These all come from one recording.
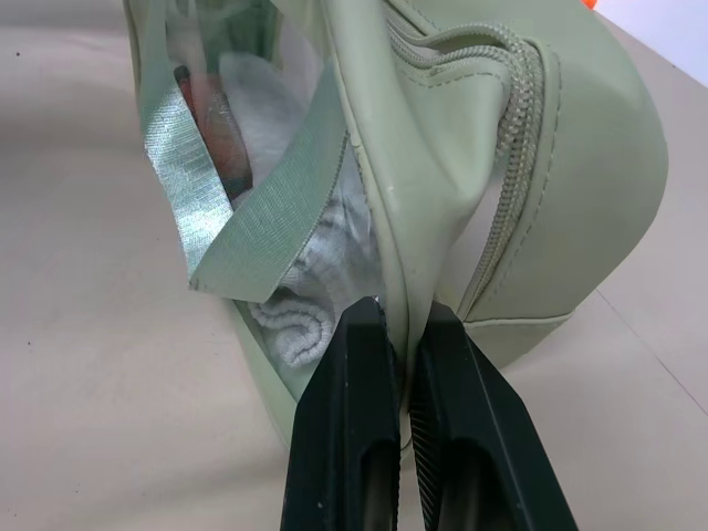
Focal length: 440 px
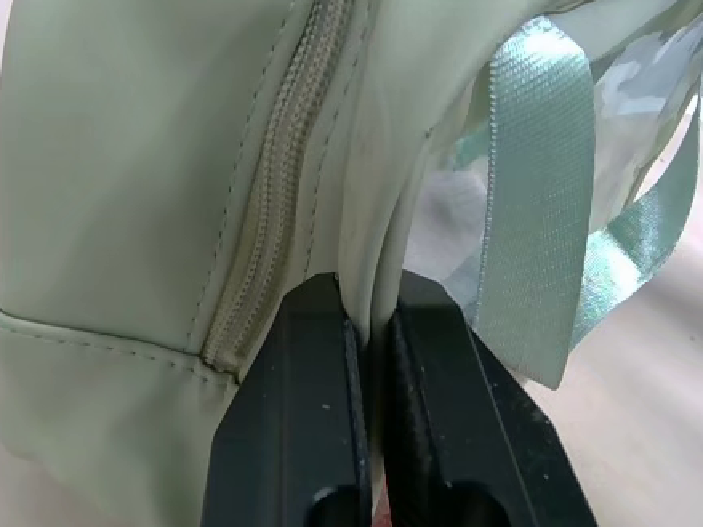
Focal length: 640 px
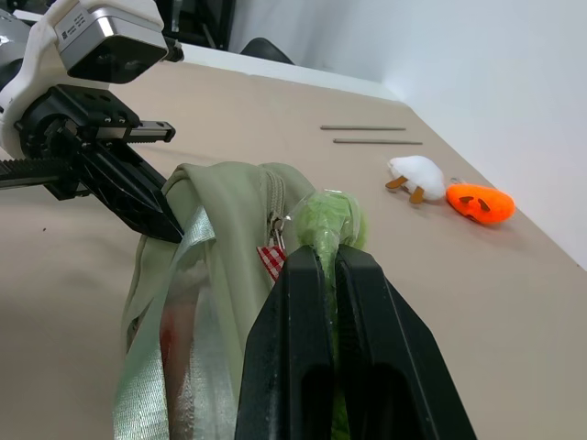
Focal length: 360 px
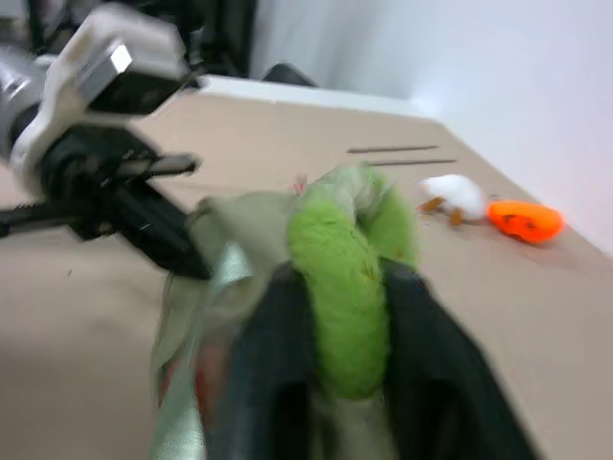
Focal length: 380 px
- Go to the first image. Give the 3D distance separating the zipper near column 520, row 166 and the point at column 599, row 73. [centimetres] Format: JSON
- {"estimate_cm": 2.3}
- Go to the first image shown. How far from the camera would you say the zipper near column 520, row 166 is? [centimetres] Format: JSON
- {"estimate_cm": 8.7}
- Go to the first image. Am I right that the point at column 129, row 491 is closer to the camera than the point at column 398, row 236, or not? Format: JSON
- {"estimate": false}
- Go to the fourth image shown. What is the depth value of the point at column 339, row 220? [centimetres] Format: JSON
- {"estimate_cm": 7.8}
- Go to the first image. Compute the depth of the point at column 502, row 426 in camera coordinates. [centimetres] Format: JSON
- {"estimate_cm": 6.2}
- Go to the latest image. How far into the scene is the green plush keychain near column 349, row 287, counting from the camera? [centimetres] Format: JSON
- {"estimate_cm": 7.0}
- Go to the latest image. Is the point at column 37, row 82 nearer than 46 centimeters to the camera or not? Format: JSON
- {"estimate": true}
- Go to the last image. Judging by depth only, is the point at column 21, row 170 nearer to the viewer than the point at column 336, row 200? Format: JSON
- {"estimate": false}
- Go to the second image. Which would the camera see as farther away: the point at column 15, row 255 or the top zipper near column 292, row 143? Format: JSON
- {"estimate": "point at column 15, row 255"}
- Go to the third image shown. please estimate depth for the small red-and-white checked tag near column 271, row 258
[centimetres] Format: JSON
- {"estimate_cm": 12.1}
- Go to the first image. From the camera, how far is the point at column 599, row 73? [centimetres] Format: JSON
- {"estimate_cm": 8.5}
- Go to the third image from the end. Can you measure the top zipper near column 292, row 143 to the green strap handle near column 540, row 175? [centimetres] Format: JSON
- {"estimate_cm": 4.4}
